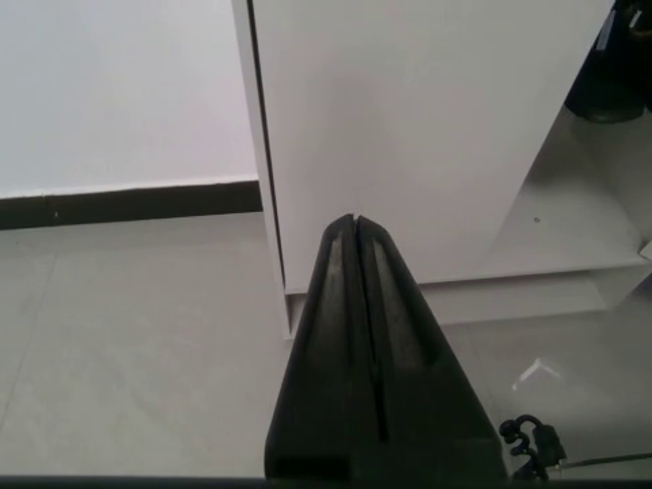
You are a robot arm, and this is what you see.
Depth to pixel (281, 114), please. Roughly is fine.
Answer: 304 millimetres
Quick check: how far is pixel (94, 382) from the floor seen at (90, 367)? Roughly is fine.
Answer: 22 millimetres
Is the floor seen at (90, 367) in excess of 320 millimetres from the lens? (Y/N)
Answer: Y
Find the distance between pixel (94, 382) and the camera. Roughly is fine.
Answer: 525 millimetres
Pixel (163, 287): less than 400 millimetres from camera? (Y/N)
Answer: N
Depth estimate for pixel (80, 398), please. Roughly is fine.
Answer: 513 millimetres
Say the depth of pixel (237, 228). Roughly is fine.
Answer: 663 millimetres
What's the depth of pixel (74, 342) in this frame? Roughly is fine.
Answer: 553 millimetres
